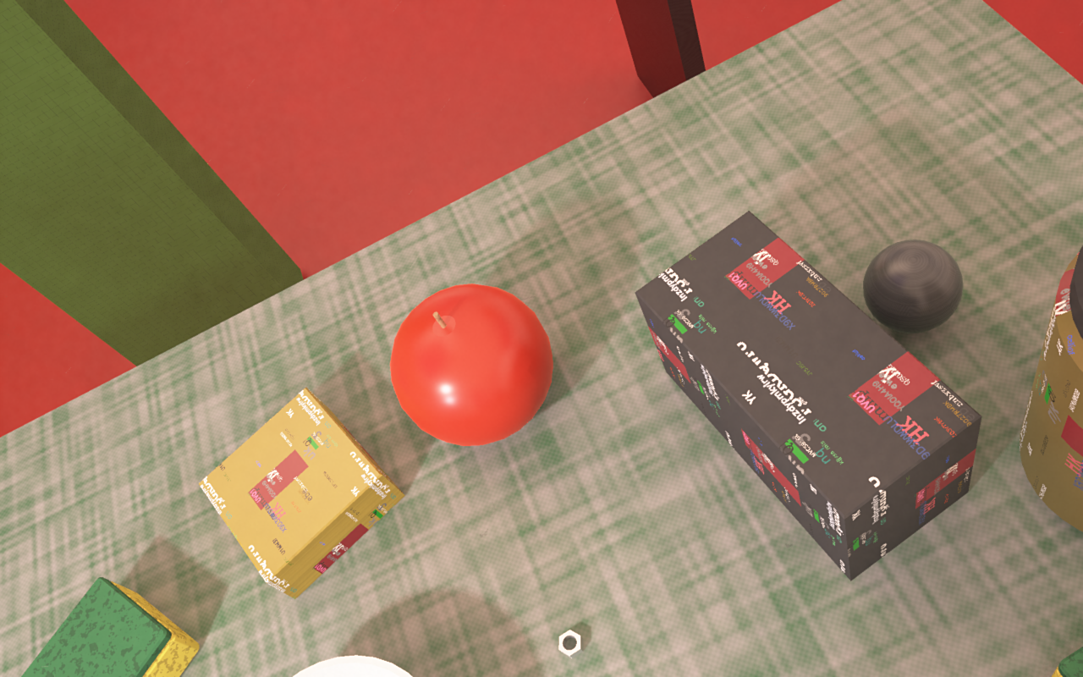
So how far is the nut seen at [565, 639] from the ball seen at [913, 286]?
(a) 315 mm (b) 217 mm
b
Along the viewing direction, how far away is the ball seen at [913, 286]?
(a) 226 mm (b) 416 mm
b
Estimate how far from the lens point [870, 286] is.
(a) 169 mm (b) 431 mm (c) 690 mm (d) 270 mm
b
Work out how far the box seen at [811, 393] is from point [816, 299].
(a) 22 mm (b) 43 mm
b
What is the distance between point [866, 79] and point [887, 282], measured point to point?
(a) 1643 mm (b) 767 mm (c) 167 mm (d) 359 mm
c
